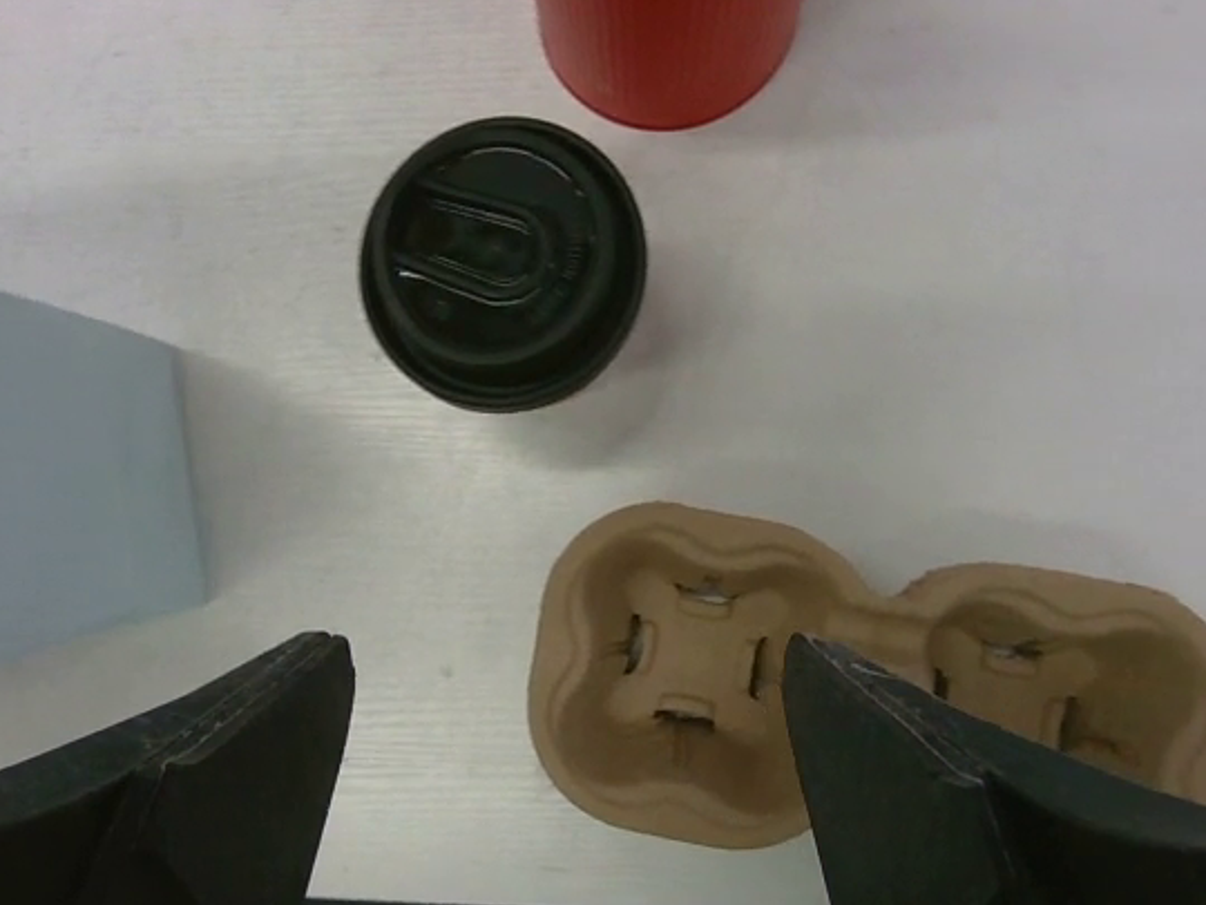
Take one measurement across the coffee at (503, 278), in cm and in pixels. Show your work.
Real span ≈ 8.7 cm
Edge pixels: (503, 119), (503, 412)
Span in the image = 412 - 119 = 293 px
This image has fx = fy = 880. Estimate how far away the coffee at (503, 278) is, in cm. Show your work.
Depth = focal length · real span / span in the image = 880 · 8.7 / 293 = 26.1 cm
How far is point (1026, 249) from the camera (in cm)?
33.9
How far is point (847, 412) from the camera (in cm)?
34.3
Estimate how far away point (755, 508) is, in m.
0.345
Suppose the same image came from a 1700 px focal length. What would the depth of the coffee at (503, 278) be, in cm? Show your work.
Depth = focal length · real span / span in the image = 1700 · 8.7 / 293 = 50.5 cm
